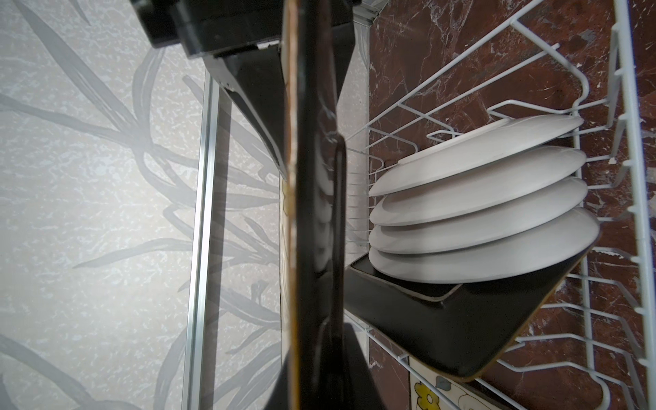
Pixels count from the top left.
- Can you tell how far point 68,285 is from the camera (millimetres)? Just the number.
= 412
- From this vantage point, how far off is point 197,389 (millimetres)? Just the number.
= 436
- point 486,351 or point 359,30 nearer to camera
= point 486,351
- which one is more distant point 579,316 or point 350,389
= point 579,316
